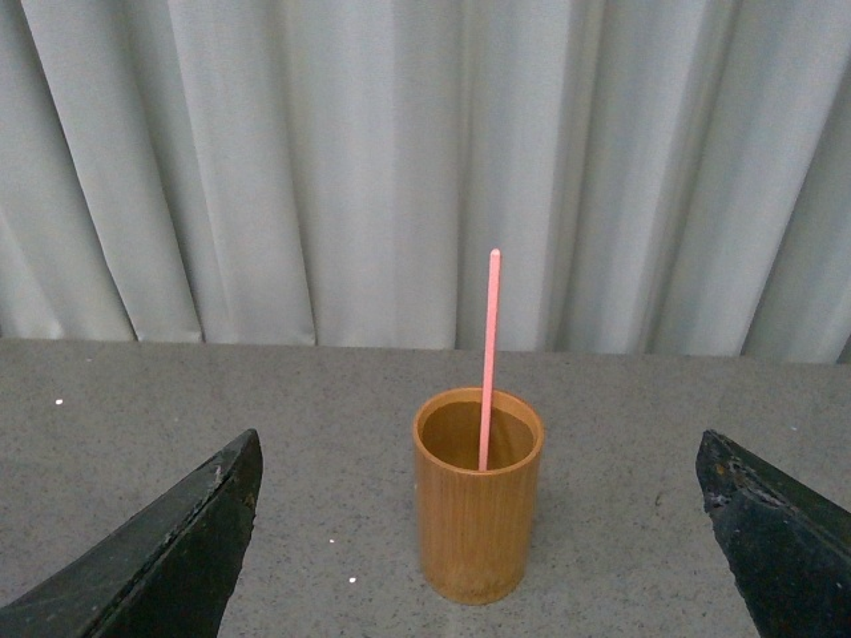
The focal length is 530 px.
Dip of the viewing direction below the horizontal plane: 30°
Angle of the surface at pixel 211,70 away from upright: 0°
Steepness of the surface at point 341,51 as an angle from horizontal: 89°
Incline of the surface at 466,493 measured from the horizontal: 88°
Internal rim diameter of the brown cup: 7.5 cm
